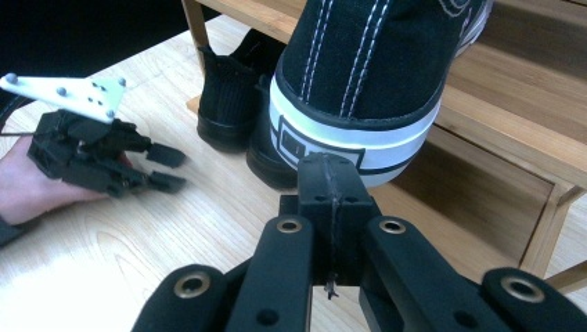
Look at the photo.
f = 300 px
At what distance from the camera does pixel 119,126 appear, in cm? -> I'd estimate 31.7 cm.
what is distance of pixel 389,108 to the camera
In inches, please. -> Estimated at 5.3 in.
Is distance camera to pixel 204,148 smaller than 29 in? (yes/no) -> Yes
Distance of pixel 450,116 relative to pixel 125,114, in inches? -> 17.1 in
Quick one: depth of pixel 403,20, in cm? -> That's 11.4 cm.
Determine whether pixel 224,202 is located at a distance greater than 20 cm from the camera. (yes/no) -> Yes
